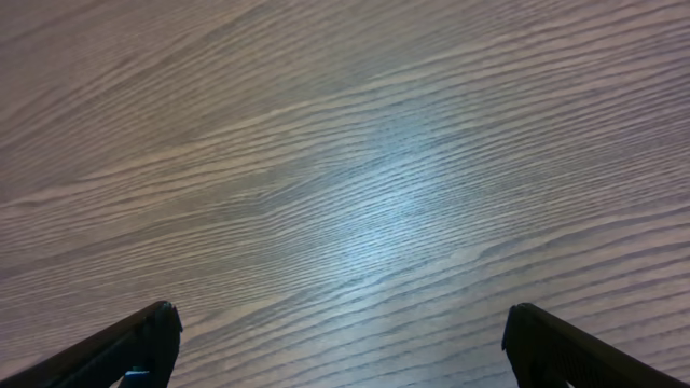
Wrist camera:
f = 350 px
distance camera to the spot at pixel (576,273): 24.4 cm
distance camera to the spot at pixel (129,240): 33.3 cm
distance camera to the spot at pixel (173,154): 34.1 cm
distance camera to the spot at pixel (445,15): 30.4 cm
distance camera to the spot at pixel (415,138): 28.9 cm
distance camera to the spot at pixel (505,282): 25.3 cm
